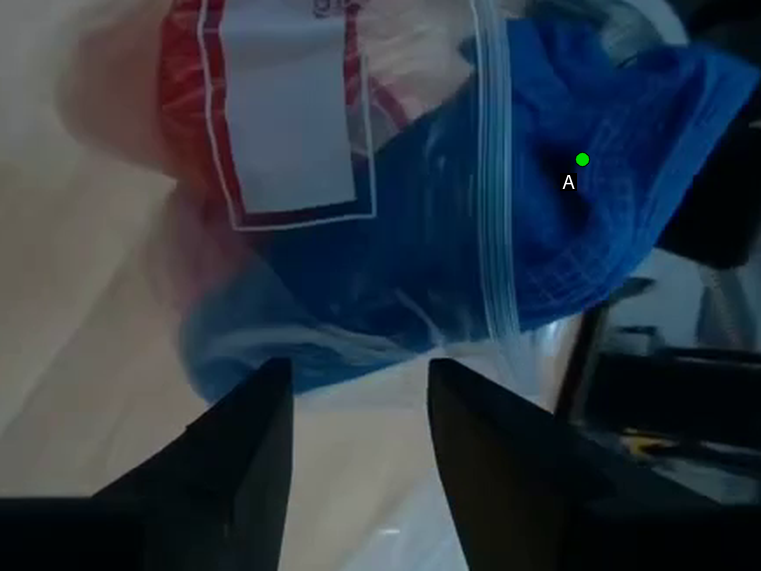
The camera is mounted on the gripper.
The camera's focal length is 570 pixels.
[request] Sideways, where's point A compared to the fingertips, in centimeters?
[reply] Right 3.7 cm.
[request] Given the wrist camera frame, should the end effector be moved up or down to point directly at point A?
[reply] Up.
